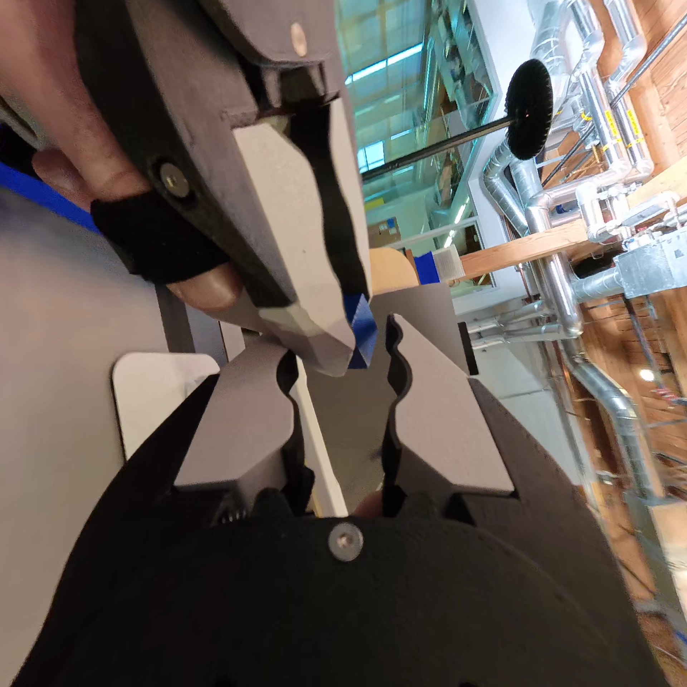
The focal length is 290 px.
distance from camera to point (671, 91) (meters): 2.2
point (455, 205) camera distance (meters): 4.5
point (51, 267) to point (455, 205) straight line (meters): 5.1
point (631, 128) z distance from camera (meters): 2.2
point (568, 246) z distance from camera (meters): 2.4
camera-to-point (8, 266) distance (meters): 0.2
